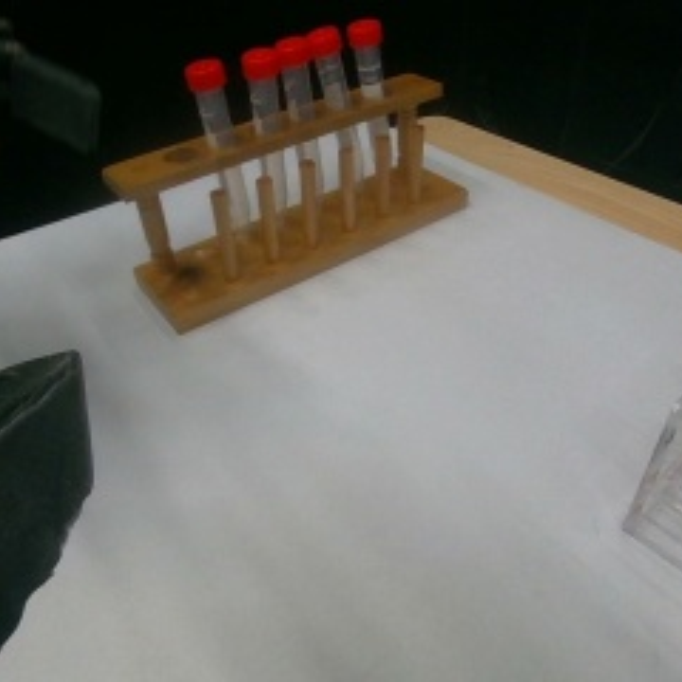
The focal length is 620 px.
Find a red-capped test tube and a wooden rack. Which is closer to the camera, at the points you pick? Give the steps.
Red-capped test tube: pixel (262, 63), depth ≈ 35.5 cm
Wooden rack: pixel (203, 277), depth ≈ 39.1 cm
Comparison: 35.5 < 39.1
Closer to the camera: red-capped test tube
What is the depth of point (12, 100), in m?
0.252
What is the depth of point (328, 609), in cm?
23.7
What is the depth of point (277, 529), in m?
0.265
